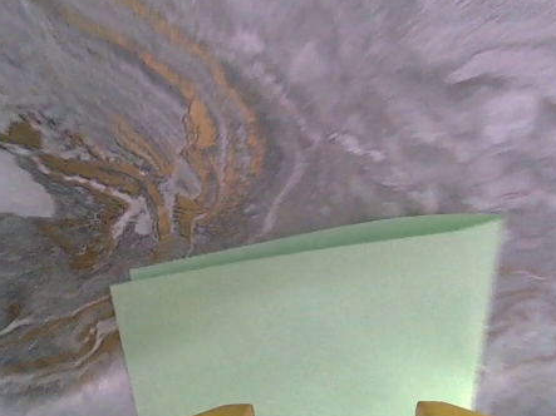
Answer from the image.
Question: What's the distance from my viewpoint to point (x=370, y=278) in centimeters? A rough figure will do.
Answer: 13 centimetres

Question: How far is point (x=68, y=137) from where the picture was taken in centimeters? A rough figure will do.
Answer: 9 centimetres

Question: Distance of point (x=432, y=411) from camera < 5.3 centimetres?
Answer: No

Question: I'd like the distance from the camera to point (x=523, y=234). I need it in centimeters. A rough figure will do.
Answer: 15 centimetres

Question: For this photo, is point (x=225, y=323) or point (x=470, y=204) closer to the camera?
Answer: Point (x=225, y=323)

